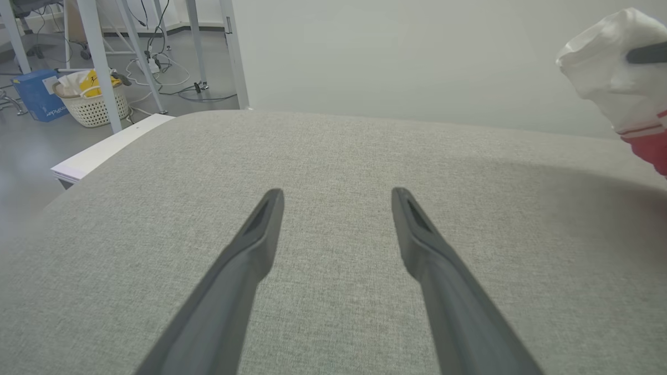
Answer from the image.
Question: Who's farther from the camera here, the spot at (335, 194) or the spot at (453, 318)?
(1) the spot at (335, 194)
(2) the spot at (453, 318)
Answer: (1)

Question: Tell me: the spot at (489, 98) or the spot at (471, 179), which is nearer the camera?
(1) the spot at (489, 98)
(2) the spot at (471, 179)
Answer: (2)

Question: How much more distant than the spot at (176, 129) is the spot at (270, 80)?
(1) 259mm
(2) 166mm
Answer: (1)

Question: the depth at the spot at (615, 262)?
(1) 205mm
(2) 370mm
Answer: (1)

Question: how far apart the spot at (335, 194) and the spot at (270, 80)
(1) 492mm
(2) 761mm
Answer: (1)

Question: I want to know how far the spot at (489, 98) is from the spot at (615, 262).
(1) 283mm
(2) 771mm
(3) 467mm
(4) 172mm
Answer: (3)

